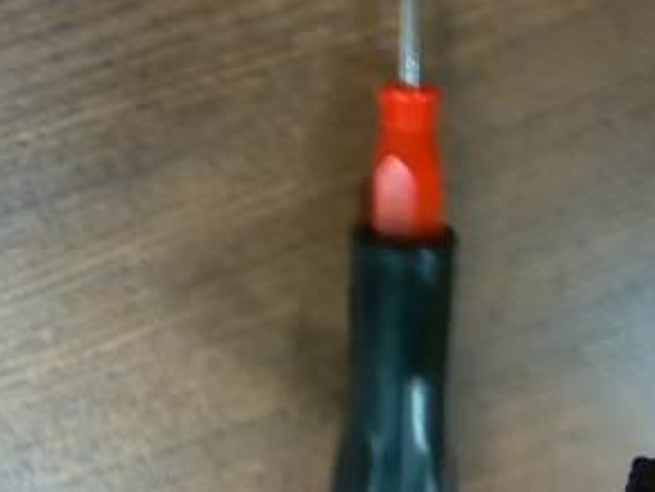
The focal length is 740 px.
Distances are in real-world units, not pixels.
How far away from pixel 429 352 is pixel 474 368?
0.023 metres

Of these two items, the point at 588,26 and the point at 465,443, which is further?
the point at 465,443

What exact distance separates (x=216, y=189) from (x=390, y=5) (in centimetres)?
4.3

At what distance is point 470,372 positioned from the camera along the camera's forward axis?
5.61 inches

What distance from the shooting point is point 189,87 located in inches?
4.84

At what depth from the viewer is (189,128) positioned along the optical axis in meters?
0.125

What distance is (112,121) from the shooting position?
0.405ft

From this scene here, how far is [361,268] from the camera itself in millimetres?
120

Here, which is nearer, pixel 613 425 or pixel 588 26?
pixel 588 26

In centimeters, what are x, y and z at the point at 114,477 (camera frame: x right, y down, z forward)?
(-4.2, 4.5, 14.3)

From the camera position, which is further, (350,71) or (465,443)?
(465,443)

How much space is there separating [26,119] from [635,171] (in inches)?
4.23

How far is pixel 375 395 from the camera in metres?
0.125

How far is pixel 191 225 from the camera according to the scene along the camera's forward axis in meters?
0.130

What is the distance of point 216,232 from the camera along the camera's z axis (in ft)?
0.428

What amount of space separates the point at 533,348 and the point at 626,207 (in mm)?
31

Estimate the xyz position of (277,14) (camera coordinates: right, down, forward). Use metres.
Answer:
(-0.008, -0.039, 0.121)

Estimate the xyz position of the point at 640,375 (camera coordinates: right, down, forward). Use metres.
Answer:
(0.060, 0.025, 0.145)

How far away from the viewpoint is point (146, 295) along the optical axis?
13.3cm

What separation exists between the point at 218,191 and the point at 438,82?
0.139 feet

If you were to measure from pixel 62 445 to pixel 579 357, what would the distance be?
0.329ft
